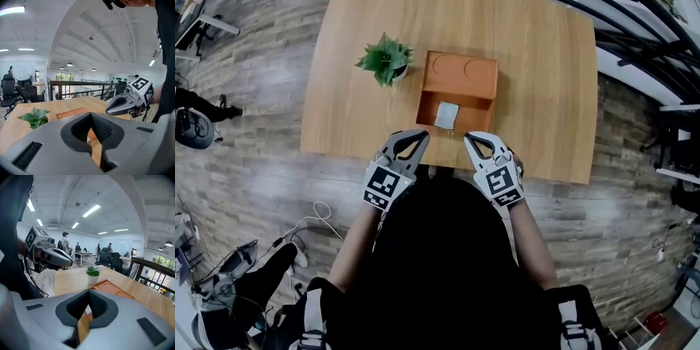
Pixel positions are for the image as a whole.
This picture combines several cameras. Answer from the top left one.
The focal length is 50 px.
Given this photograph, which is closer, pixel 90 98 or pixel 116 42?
pixel 90 98

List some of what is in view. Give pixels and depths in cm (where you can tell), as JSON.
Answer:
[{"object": "railing", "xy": [77, 88]}, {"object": "orange box", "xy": [71, 113], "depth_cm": 36.1}, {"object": "plant", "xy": [34, 118]}]

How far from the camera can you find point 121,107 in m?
0.15

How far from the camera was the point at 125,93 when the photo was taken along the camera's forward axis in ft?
0.60

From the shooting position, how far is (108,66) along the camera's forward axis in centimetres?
536.0

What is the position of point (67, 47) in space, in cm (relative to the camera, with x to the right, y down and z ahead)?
(-159.4, -313.0, 329.3)

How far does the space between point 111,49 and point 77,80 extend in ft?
16.36

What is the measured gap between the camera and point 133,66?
3.83 m

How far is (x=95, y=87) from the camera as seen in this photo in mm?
5622

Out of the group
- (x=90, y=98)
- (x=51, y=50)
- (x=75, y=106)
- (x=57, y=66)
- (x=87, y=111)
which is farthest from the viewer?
(x=57, y=66)

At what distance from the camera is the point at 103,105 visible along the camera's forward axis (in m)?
0.69

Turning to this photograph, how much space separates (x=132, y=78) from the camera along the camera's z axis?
4.49m

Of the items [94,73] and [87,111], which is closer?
[87,111]

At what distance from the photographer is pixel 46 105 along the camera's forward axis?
516 millimetres

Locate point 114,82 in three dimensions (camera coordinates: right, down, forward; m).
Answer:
(3.178, -0.620, 5.485)

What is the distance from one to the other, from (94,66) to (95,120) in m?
6.57

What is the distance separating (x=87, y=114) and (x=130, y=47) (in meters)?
4.01

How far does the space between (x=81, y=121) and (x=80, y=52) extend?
16.737ft
